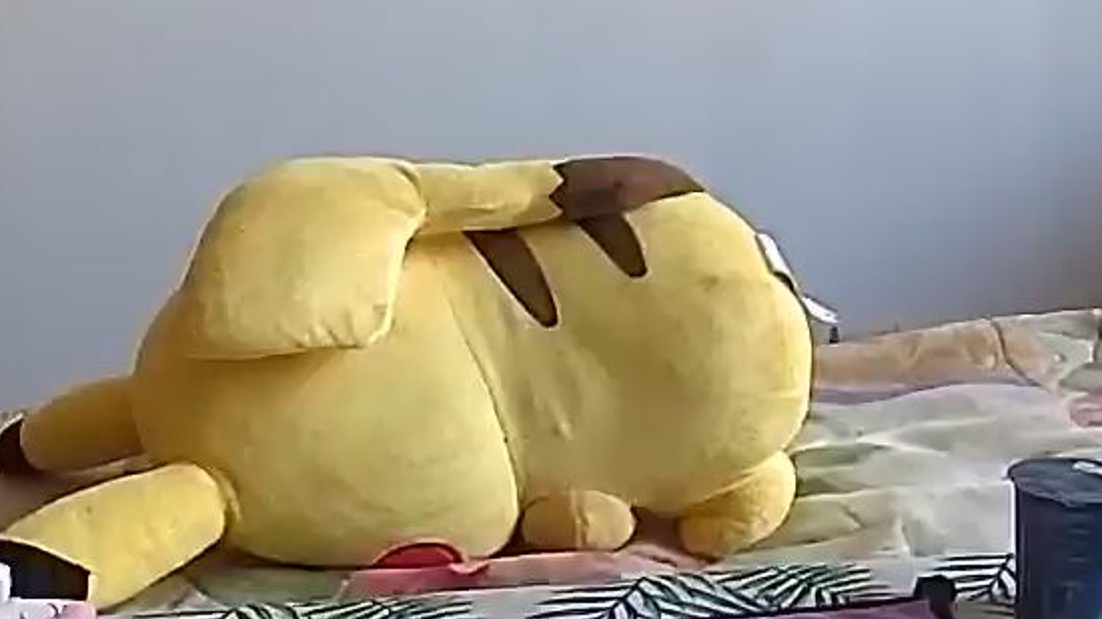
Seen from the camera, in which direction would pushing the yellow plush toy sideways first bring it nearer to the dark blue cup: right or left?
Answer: Right.
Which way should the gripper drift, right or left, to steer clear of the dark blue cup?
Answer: Left.
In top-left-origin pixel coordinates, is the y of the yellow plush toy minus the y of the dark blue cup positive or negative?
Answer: Negative.
